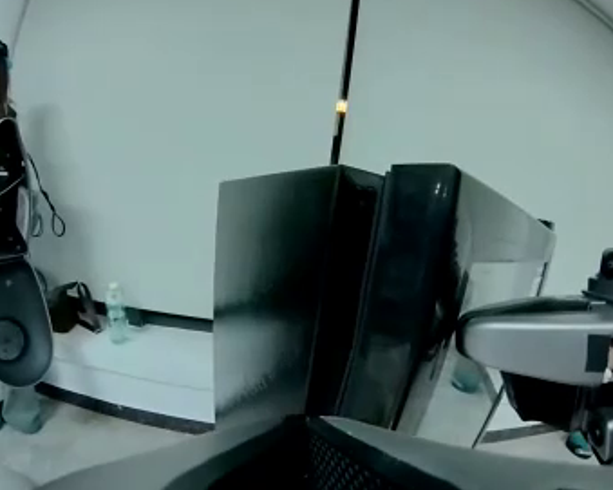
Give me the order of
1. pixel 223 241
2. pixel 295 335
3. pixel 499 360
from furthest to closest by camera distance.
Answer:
1. pixel 223 241
2. pixel 295 335
3. pixel 499 360

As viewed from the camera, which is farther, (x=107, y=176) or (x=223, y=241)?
(x=107, y=176)

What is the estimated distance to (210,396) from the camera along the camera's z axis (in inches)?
36.94

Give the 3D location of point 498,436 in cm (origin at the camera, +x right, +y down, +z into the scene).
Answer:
(101.1, 96.1, 102.7)

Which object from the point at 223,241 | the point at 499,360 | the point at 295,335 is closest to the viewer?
the point at 499,360

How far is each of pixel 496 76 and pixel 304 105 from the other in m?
0.856

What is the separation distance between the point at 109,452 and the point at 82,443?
0.148 meters

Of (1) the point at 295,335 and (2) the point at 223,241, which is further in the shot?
(2) the point at 223,241

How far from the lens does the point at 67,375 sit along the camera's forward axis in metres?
0.912

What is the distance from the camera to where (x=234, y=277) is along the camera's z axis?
1.181 ft

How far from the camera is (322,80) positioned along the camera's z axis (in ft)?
3.229

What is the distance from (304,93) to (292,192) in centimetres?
94.4

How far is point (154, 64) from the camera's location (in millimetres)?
944

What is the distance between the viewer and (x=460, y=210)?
0.126m

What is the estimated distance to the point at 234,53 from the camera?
3.136ft

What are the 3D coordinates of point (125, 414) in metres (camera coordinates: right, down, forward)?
(-0.828, 0.744, 0.949)

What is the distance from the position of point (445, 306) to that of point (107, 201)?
1291 mm

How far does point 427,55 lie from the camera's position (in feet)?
3.218

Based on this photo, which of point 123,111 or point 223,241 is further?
point 123,111

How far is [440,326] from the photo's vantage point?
132mm

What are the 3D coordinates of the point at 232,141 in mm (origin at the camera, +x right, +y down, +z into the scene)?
(-278, -396, 1009)

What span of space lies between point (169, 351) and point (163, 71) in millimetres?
1159

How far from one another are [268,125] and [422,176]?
3.248 ft
